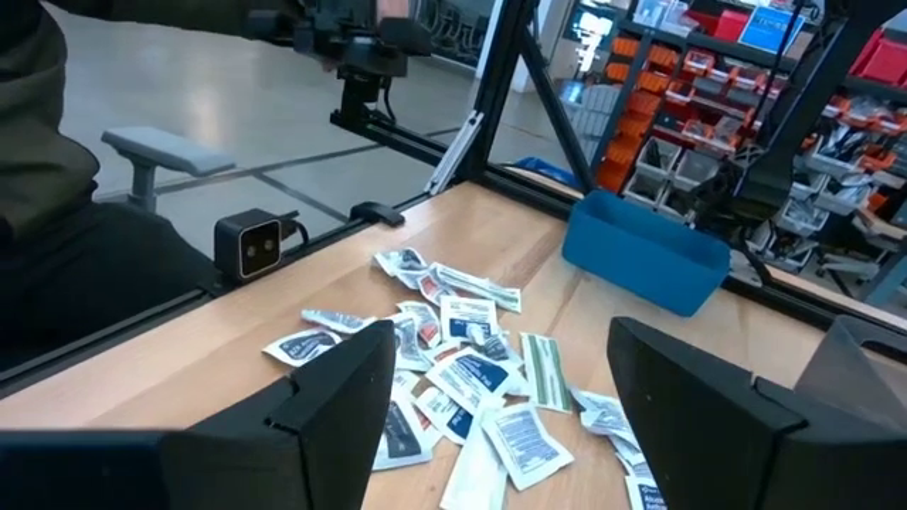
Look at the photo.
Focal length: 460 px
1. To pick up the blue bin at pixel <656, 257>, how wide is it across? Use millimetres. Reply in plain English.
From the image, the width of the blue bin at pixel <656, 257> is estimated at 176 mm.
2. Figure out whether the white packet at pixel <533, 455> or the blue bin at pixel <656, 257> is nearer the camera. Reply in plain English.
For the blue bin at pixel <656, 257> versus the white packet at pixel <533, 455>, closer to the camera is the white packet.
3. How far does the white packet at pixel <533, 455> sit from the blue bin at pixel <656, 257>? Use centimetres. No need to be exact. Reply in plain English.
distance from the blue bin at pixel <656, 257> to the white packet at pixel <533, 455> is roughly 31 cm
